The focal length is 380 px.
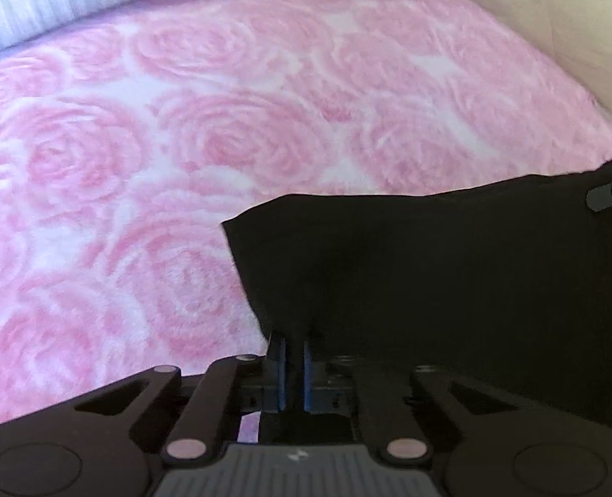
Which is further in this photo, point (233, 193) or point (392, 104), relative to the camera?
point (392, 104)

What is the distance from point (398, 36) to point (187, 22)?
25.4cm

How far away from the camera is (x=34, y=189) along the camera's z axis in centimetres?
21.9

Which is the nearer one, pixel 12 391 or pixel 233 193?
pixel 12 391

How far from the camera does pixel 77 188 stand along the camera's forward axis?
0.744 feet

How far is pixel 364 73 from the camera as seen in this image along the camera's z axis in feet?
1.16

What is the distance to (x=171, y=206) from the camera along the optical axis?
0.24 m

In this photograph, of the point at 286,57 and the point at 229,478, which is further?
the point at 286,57

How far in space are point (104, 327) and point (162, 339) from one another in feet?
0.12

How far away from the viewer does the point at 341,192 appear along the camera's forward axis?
0.27 metres

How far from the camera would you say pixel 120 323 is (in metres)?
0.19

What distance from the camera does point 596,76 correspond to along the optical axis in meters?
0.46

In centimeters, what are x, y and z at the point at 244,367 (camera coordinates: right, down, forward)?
(-1.7, 3.3, 10.2)

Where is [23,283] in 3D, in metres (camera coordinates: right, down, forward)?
(-0.174, 0.020, 0.186)

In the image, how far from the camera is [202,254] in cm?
22.3

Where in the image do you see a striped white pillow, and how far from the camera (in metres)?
(27, 14), 0.258 metres

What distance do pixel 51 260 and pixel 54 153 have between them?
0.09 meters

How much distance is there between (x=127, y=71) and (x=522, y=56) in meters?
0.56
